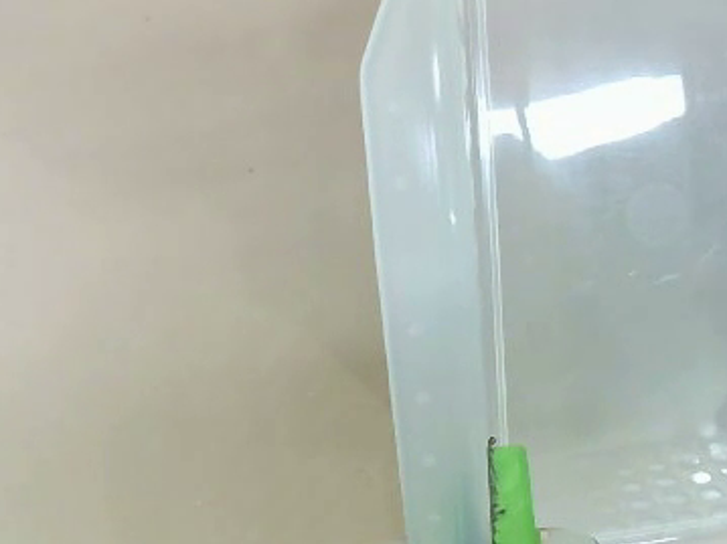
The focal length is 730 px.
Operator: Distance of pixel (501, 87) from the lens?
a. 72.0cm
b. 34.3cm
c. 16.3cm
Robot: c. 16.3cm
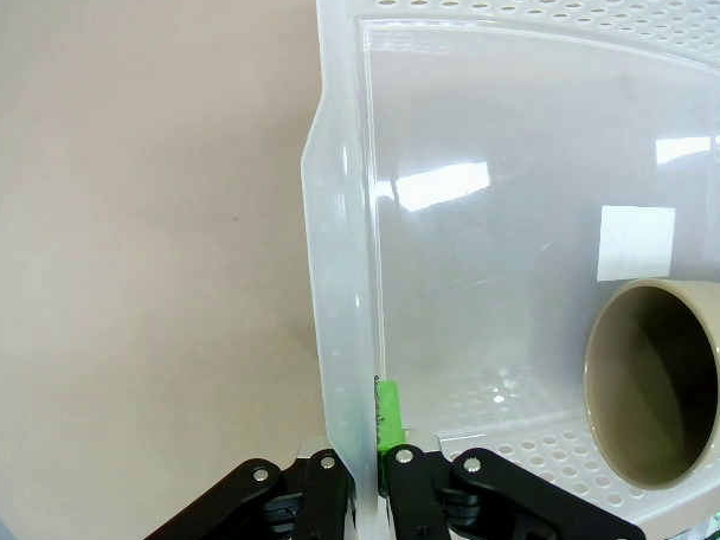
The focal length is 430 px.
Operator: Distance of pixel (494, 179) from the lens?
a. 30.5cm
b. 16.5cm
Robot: b. 16.5cm
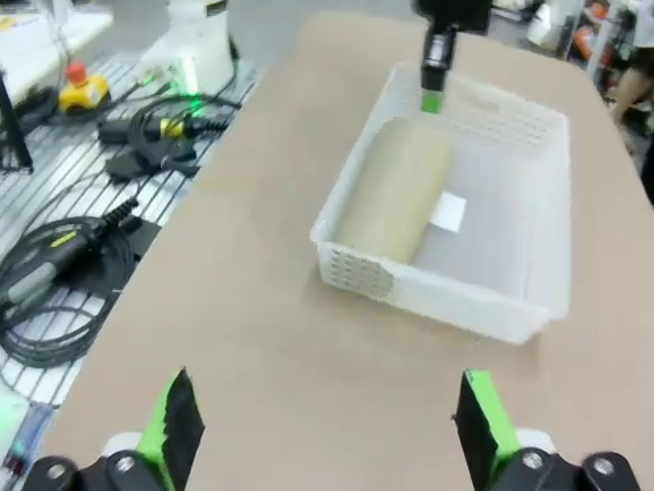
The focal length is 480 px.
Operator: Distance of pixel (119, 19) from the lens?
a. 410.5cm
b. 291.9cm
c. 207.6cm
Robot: b. 291.9cm
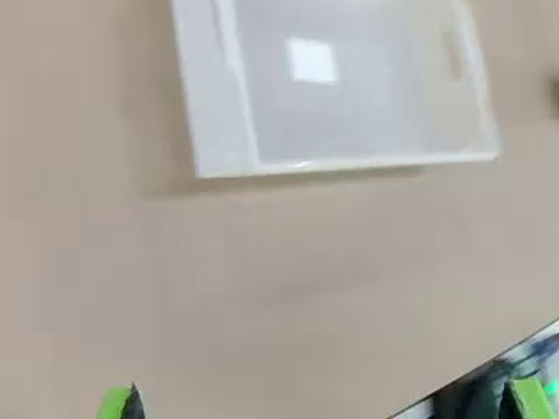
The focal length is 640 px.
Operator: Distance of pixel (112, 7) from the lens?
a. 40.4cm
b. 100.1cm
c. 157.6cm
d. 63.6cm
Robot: a. 40.4cm
